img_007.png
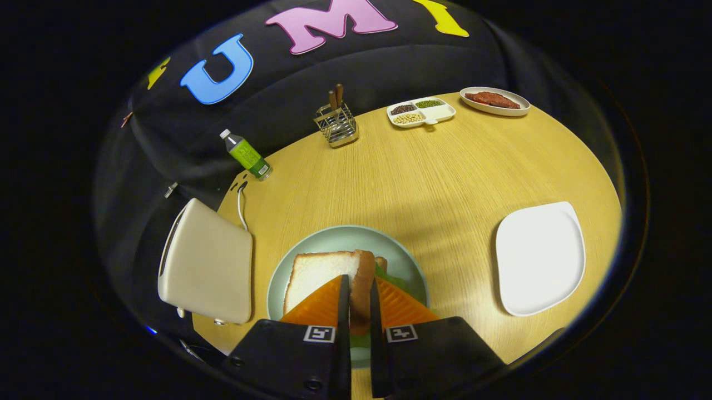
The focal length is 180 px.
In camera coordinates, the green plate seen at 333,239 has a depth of 237 mm.
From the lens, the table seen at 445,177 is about 248 mm away.
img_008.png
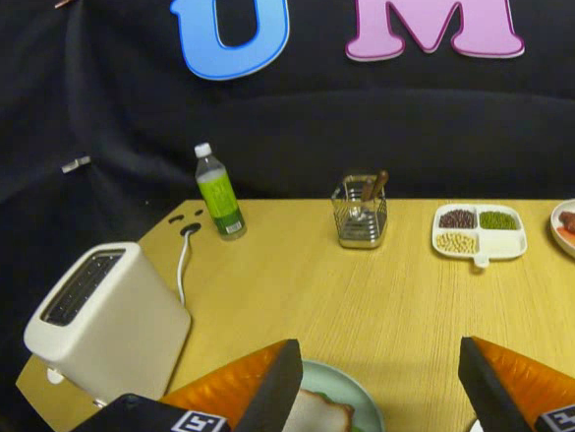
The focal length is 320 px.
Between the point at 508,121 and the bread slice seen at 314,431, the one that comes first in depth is the bread slice seen at 314,431.
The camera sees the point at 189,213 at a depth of 869 mm.
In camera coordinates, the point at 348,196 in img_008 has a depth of 542 mm.
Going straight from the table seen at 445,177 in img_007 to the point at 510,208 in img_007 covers 111 mm.
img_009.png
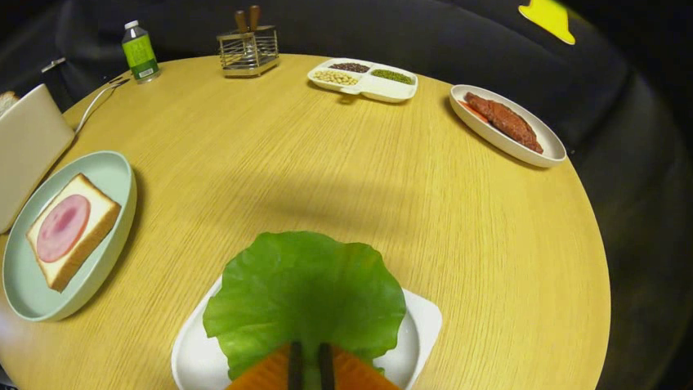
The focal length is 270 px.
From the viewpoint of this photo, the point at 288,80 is 405 mm away.
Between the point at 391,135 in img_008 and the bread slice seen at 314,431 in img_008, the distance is 594 mm.
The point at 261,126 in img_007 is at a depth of 533 mm.
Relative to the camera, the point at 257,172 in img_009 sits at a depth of 249 mm.
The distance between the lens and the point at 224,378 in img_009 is 113 mm.
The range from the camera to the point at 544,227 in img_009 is 229 mm.
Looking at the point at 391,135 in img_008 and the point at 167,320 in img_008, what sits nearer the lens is the point at 167,320 in img_008.
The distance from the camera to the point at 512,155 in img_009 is 299 mm.
